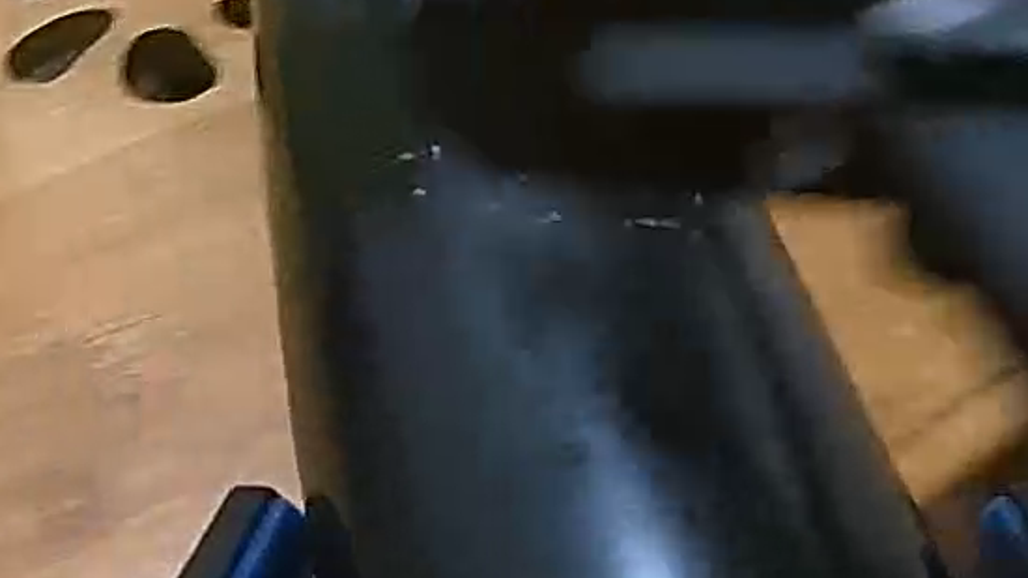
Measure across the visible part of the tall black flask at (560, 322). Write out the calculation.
True size ≈ 5.3 cm
Edge pixels: (292, 397), (787, 259)
Size in the image = √((787 − 292)² + (397 − 259)²) = 514 px
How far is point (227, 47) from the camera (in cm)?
22.4
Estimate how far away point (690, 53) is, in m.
0.082
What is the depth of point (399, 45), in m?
0.135
